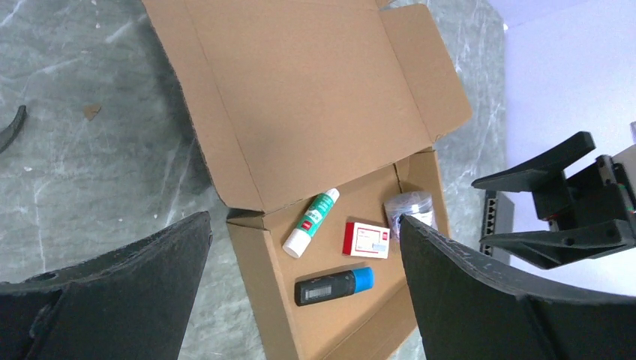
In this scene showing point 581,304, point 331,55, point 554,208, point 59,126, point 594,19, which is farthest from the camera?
point 594,19

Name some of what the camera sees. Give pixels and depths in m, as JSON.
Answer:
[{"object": "box", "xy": [315, 97], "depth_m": 0.294}]

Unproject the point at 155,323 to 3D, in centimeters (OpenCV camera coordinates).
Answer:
(-5.0, 4.4, 9.9)

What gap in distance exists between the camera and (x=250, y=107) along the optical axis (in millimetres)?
250

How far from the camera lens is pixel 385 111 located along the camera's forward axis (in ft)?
1.161

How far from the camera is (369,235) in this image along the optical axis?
1.242 ft

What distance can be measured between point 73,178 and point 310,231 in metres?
0.193

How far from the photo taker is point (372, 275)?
0.380 m

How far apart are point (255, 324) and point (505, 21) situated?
2.908ft

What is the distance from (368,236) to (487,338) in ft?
1.007

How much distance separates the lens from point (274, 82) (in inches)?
10.64

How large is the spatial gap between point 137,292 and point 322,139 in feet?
0.711

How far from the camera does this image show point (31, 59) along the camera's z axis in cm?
19.6

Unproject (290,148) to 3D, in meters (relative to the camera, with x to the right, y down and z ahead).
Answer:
(-0.022, -0.028, 0.263)

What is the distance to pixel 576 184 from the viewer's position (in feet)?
1.146

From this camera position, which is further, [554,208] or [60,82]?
[554,208]

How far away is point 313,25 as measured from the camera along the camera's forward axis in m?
0.317

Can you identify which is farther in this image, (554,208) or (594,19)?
(594,19)
